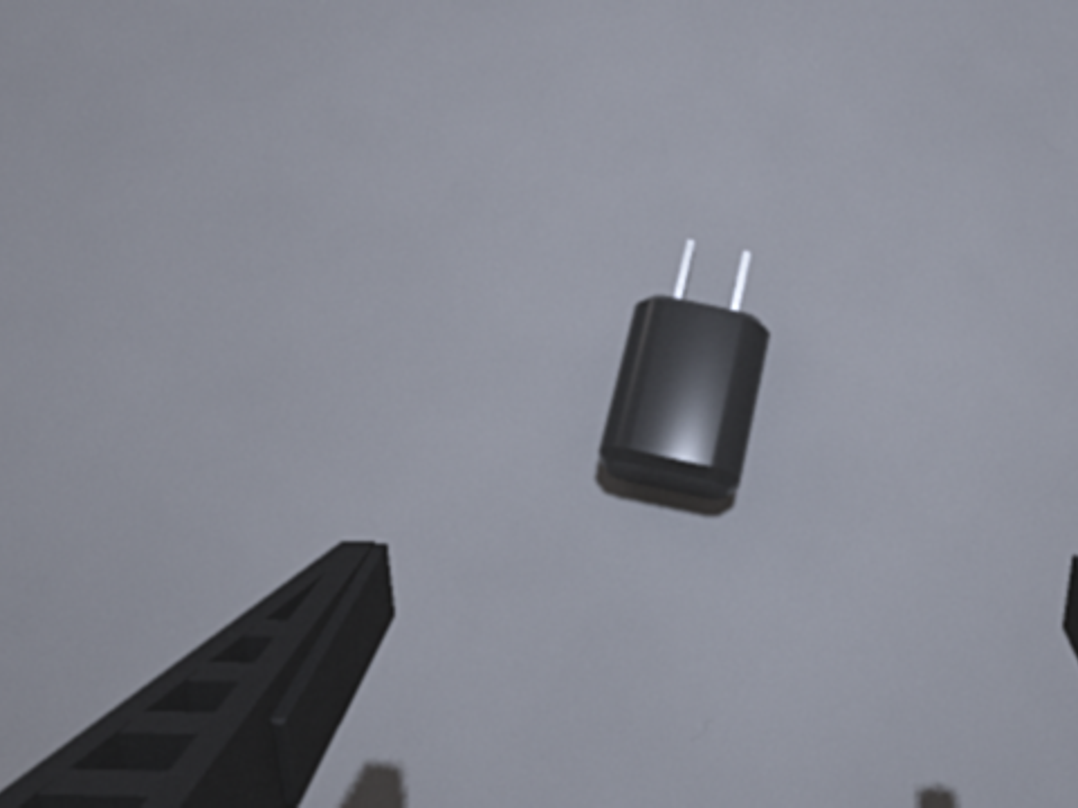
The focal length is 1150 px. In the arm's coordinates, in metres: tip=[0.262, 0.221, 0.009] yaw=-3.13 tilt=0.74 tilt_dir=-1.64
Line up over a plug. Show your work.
Plug: pixel (686, 393)
Spot straight below the gripper: (695, 668)
Error right in the picture ≈ -0.004 m
Error up in the picture ≈ 0.054 m
Picture right, in the arm's axes = (cos(yaw), sin(yaw)) = (cos(-3.13), sin(-3.13)) = (-1.000, -0.012)
Picture up, in the arm's axes = (-sin(yaw), cos(yaw)) = (0.012, -1.000)
Move = error right * picture right + error up * picture up = -0.004 * (-1.000, -0.012) + 0.054 * (0.012, -1.000) = (0.005, -0.054) m
Goal = tip + move = (0.262, 0.221) + (0.005, -0.054) = (0.267, 0.167) m
Length of the move = sqrt(0.005^2 + (-0.054)^2) = 0.054 m
Lined up before the move (within 0.02 m)? 0.054 >= 0.02, so no
